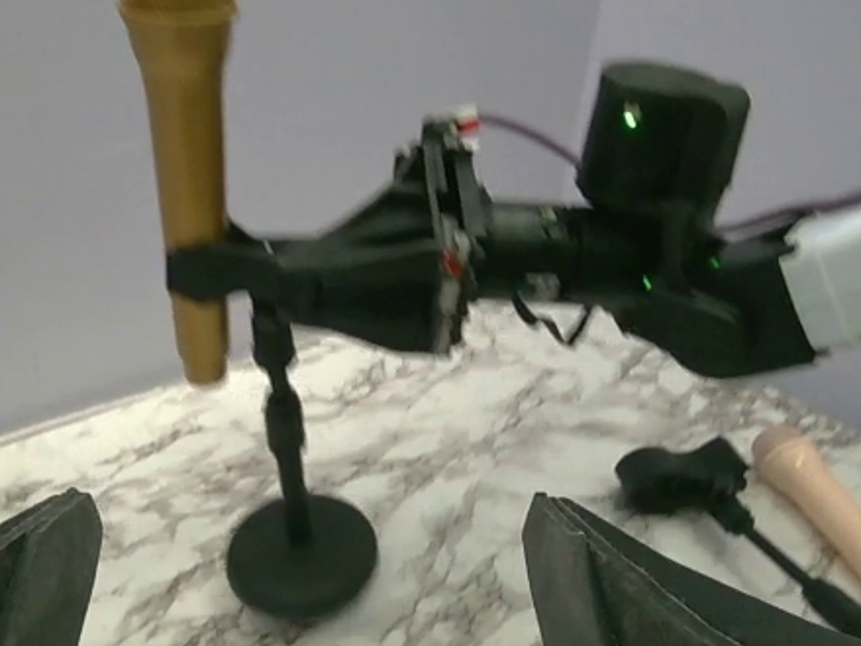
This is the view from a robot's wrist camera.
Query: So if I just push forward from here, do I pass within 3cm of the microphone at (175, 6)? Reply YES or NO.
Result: NO.
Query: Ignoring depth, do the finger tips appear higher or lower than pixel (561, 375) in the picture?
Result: Lower.
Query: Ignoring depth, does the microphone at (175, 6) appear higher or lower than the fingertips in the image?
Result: Higher.
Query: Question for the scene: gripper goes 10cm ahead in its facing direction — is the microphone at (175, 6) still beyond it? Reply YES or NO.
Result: YES.
